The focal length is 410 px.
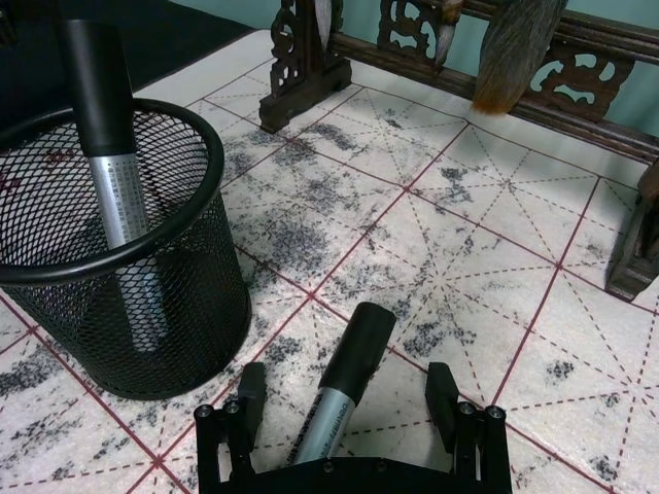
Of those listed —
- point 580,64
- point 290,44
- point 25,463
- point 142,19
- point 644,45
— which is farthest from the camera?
point 142,19

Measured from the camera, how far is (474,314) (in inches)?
8.09

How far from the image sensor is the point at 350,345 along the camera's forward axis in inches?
7.03

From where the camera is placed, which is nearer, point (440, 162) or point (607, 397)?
point (607, 397)

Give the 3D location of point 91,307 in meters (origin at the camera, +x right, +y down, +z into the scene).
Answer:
(-0.075, 0.018, 0.126)

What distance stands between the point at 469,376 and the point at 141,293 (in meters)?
0.143

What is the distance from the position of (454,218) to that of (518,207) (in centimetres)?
4.4

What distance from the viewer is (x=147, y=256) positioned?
0.116 m

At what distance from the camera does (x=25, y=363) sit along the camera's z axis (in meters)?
0.185

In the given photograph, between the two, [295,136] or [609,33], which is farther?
[295,136]

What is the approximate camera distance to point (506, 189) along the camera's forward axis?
0.868ft

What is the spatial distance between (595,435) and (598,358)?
3.8 centimetres

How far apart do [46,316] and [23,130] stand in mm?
72

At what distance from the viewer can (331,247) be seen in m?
0.233

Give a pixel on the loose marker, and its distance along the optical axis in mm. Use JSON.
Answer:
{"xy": [332, 413], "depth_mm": 162}

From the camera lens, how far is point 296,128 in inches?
12.08

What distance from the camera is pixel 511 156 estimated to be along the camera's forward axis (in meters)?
0.287

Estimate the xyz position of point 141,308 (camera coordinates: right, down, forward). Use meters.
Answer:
(-0.063, 0.020, 0.134)
